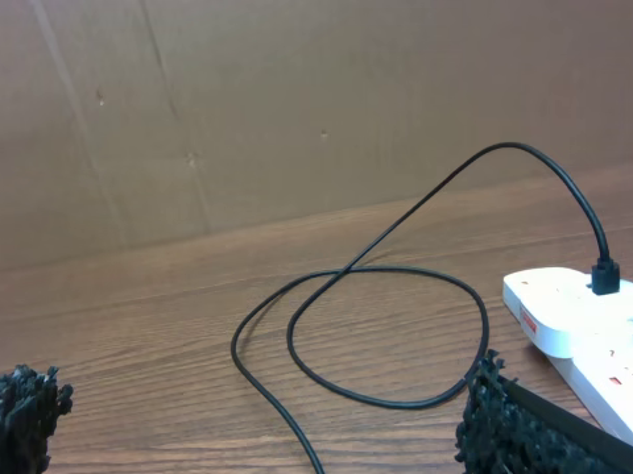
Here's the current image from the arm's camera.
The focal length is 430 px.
### Moving forward 23 centimetres along where it's aimed, does the hand stay short of the plug at (605, 269)?
no

### How big is the sideways gap from the hand to the plug at (605, 269), and which way (cm)? Answer in a sentence.
I'd say 21.4 centimetres right.

